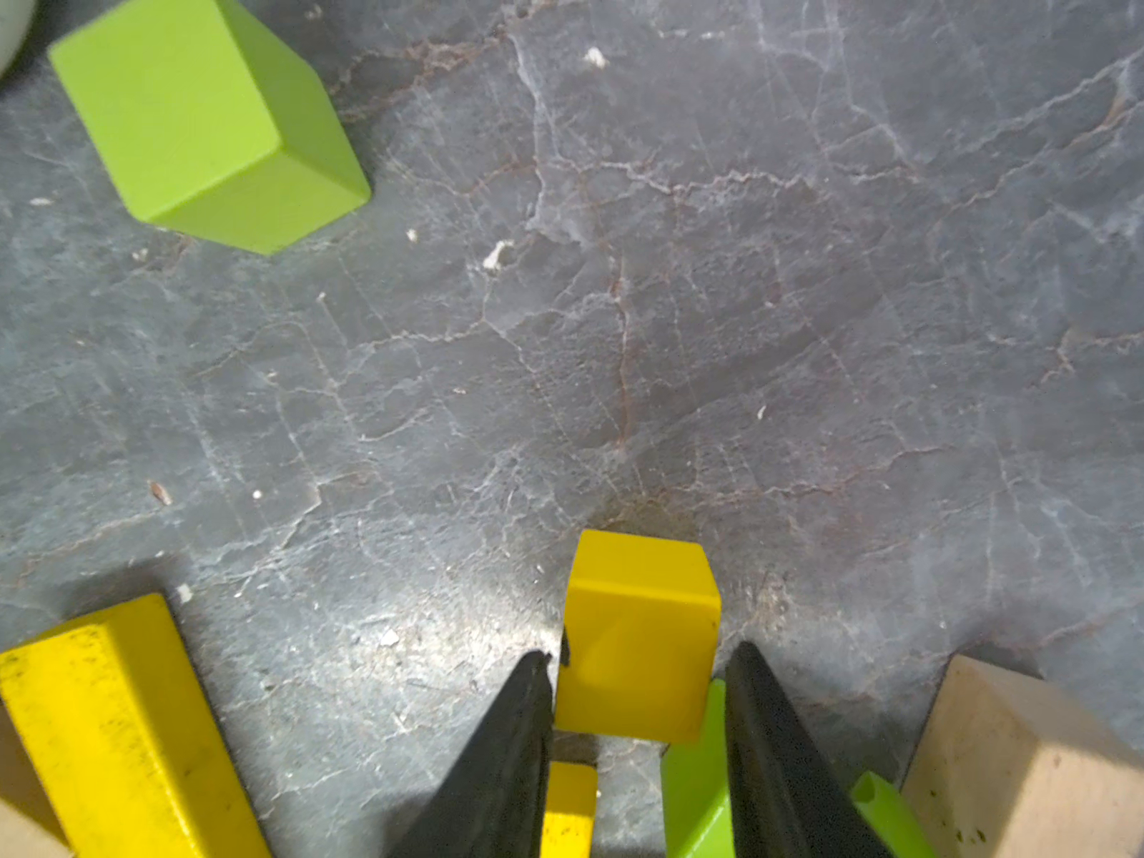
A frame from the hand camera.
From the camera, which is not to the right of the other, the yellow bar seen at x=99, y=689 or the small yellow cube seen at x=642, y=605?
The yellow bar
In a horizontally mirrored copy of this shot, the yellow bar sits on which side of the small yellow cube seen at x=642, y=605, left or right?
Right
